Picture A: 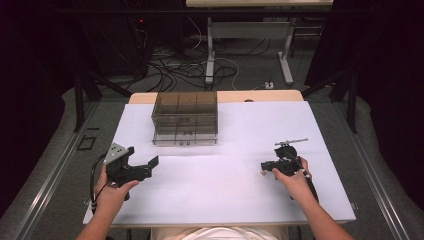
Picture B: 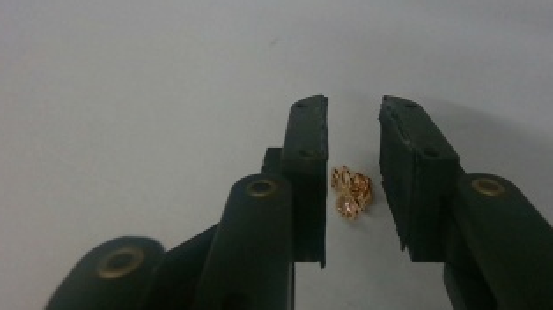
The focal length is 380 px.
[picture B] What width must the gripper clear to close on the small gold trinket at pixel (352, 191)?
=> 1.2 cm
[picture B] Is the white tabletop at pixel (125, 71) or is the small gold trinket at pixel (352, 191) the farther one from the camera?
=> the white tabletop
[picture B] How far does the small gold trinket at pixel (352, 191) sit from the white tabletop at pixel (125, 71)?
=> 12.4 cm
